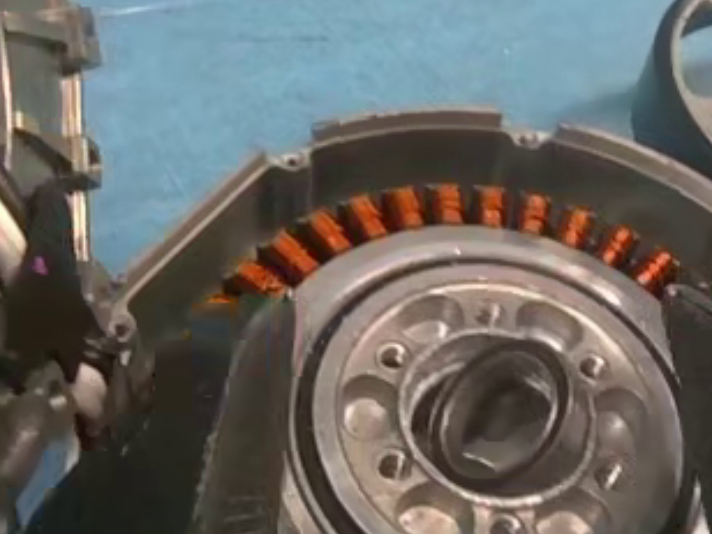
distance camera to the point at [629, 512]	100 mm
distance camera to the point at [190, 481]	70 mm
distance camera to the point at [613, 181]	131 mm
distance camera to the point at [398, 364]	111 mm
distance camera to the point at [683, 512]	100 mm
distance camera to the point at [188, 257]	117 mm
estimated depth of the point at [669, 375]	121 mm
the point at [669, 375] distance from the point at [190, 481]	75 mm
